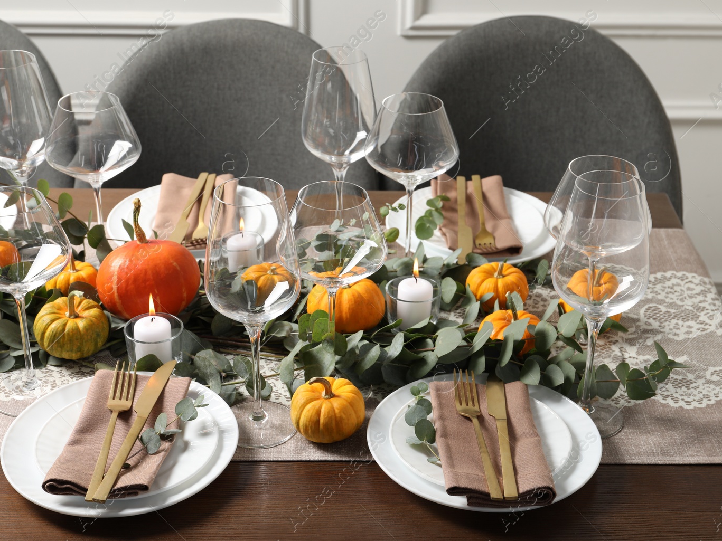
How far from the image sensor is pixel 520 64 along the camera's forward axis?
5.99 ft

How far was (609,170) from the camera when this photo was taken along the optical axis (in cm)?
98

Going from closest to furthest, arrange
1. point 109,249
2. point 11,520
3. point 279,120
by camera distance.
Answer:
point 11,520
point 109,249
point 279,120

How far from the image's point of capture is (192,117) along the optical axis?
1.87 metres

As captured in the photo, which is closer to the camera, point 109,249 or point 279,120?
point 109,249

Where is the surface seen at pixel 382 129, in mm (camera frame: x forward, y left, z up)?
(1172, -33, 220)

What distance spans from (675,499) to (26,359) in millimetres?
781

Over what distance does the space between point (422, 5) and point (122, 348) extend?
1.82 meters

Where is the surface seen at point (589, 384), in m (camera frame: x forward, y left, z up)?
(0.93, -0.28, -0.14)

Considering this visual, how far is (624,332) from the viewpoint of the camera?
3.62ft

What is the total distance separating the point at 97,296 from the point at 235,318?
0.35 m

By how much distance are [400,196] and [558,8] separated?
52.8 inches

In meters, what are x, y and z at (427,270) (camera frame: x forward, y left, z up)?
(1.18, -0.10, 0.00)

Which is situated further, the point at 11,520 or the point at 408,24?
the point at 408,24

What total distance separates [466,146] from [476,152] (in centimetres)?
3

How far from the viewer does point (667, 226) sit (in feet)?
4.70

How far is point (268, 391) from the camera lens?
946 millimetres

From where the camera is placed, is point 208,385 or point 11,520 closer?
point 11,520

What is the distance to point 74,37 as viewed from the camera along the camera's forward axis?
253 centimetres

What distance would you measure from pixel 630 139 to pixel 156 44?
3.79 feet

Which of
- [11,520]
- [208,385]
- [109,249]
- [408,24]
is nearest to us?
[11,520]

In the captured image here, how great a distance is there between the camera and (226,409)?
34.8 inches

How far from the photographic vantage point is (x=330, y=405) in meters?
0.84
